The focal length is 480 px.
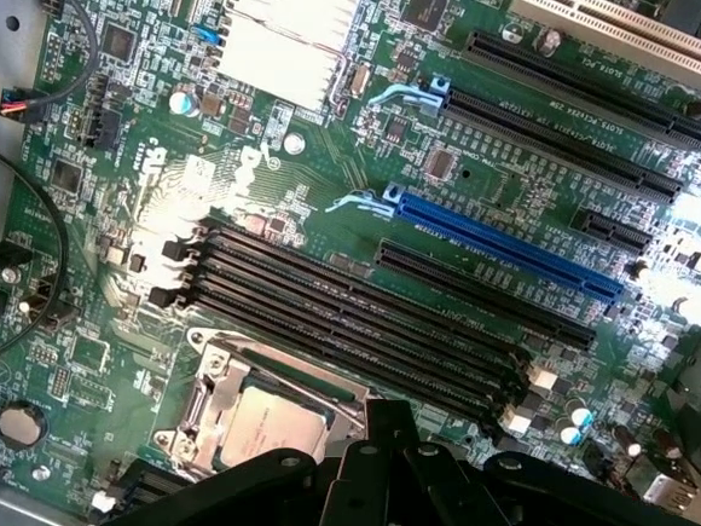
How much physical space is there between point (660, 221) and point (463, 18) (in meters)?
0.104

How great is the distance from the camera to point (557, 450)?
0.659 ft

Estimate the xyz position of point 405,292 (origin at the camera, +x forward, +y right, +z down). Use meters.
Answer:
(0.192, 0.022, 0.012)

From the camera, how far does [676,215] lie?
175mm

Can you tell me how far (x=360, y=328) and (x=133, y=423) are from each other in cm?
11.8

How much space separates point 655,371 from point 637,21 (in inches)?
5.15

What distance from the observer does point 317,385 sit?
20.4 centimetres

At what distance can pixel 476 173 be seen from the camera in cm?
17.9

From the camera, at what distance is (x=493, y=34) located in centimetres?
16.8

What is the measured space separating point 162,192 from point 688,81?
19.7 cm

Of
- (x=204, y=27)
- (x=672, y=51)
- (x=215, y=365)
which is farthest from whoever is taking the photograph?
(x=215, y=365)

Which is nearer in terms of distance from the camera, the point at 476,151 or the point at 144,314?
the point at 476,151

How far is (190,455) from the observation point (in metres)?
0.213

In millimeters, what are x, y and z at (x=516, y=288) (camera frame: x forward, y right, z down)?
(187, 65, 10)

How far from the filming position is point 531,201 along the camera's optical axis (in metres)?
0.179

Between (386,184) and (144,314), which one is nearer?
(386,184)

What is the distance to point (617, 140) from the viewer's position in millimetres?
171

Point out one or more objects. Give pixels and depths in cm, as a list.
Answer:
- green motherboard (329, 167): 18.4 cm
- silver heatsink (288, 40): 16.8 cm
- cpu (270, 431): 20.4 cm
